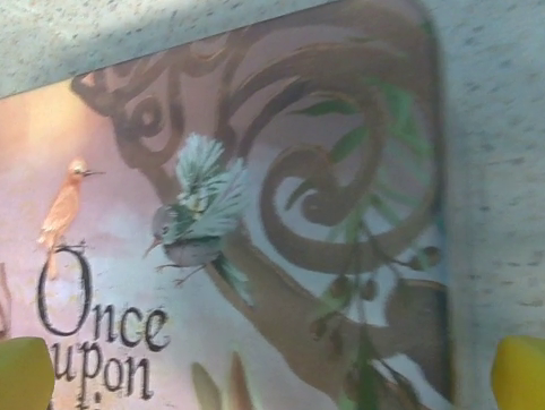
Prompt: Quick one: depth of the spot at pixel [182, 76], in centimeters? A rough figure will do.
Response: 12 cm

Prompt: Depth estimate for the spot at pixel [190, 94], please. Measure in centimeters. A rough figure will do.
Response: 12 cm

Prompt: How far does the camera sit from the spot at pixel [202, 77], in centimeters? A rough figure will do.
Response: 12 cm

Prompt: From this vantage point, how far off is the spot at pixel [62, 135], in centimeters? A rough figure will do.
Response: 14 cm

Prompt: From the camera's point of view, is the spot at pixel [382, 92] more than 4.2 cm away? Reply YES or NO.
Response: YES

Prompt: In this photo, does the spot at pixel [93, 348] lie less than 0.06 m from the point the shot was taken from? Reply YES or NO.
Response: NO

